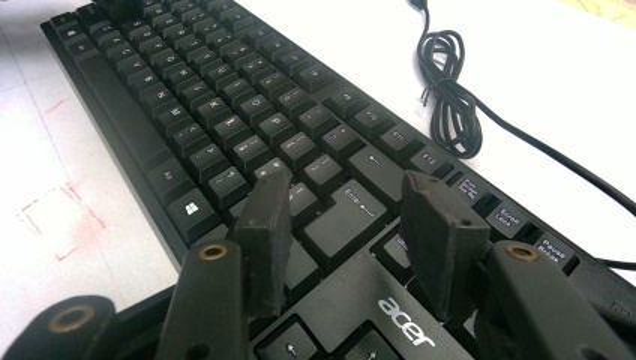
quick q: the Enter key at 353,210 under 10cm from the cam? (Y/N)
N
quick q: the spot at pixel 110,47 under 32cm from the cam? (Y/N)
Y
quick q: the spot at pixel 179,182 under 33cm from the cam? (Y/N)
Y
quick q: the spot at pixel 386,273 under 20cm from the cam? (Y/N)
Y
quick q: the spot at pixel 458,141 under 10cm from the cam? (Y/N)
N
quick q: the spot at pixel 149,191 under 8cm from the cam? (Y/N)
N
